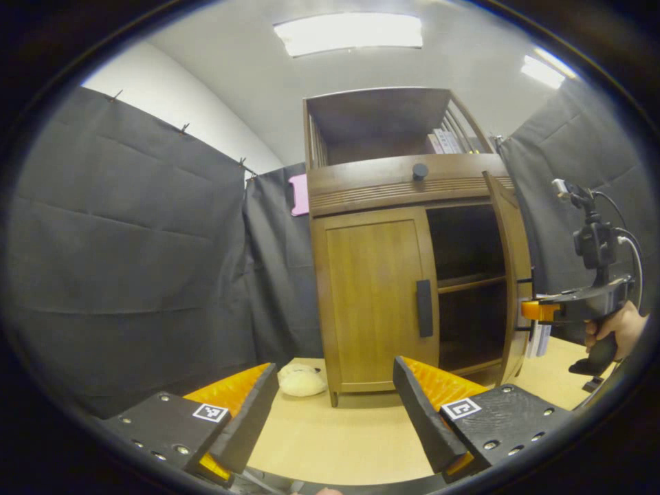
1. Which of the surface at (x=333, y=128) and the surface at (x=299, y=154) is at the front, depth-wise?
[1] the surface at (x=299, y=154) [2] the surface at (x=333, y=128)
2
2. Compute the norm of the vector from the surface at (x=432, y=135) to the surface at (x=349, y=251).
[1] 72 centimetres [2] 47 centimetres [3] 31 centimetres
2
3. Which one's further back, the surface at (x=349, y=251) or the surface at (x=432, y=135)?
[1] the surface at (x=349, y=251) [2] the surface at (x=432, y=135)
2
4. How far is the surface at (x=284, y=147) to the surface at (x=272, y=260)?
[1] 102 centimetres [2] 49 centimetres
1
5. Give me the depth of the surface at (x=272, y=260).
[1] 154 centimetres [2] 85 centimetres
2
6. which is nearer, the surface at (x=284, y=147) or the surface at (x=229, y=110)
[1] the surface at (x=229, y=110) [2] the surface at (x=284, y=147)
1
7. Q: distance between the surface at (x=333, y=128) and the surface at (x=229, y=110)?
[1] 92 centimetres [2] 23 centimetres [3] 46 centimetres
1
